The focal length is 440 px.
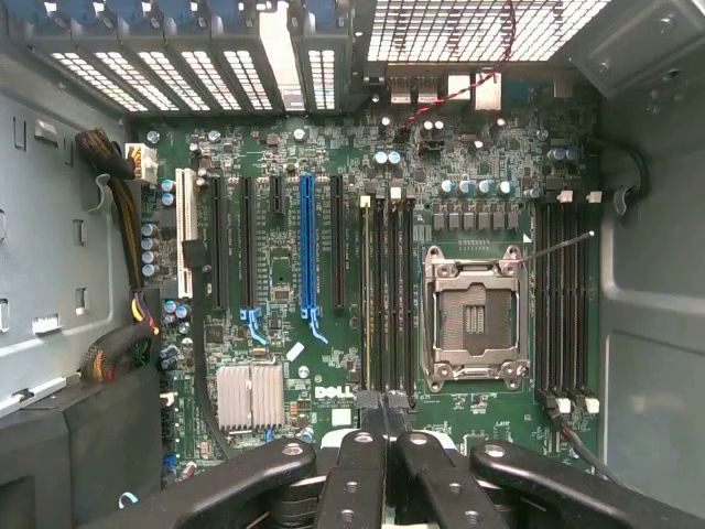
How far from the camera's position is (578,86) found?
289mm

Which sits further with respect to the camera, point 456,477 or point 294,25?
point 294,25

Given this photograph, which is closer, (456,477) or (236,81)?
(456,477)

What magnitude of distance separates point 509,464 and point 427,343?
0.680 ft

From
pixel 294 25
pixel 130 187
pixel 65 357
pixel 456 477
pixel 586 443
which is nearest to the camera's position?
pixel 456 477

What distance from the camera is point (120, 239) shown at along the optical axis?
0.29 m

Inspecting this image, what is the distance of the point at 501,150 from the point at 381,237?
0.11 meters

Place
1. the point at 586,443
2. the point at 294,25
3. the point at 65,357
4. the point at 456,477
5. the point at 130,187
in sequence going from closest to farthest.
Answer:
the point at 456,477, the point at 294,25, the point at 65,357, the point at 130,187, the point at 586,443

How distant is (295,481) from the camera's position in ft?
0.31

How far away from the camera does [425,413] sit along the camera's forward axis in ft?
1.02

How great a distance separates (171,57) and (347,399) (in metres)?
0.23

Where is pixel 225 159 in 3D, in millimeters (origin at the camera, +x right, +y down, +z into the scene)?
(-88, -77, 301)

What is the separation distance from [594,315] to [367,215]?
18.3cm

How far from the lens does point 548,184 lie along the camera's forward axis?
0.995 ft

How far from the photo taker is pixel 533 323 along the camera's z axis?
31.1cm

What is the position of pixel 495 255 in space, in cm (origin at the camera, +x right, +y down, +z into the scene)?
(10.2, -1.1, 30.9)

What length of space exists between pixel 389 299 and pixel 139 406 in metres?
0.17

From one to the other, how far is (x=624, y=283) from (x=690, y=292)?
0.06 metres

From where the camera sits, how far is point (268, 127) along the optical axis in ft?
0.99

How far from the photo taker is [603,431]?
309 millimetres

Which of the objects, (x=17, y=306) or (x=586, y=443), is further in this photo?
(x=586, y=443)

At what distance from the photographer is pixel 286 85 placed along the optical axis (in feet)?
0.82

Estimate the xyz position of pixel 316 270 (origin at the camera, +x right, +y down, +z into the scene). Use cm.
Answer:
(-2.4, 0.0, 30.4)
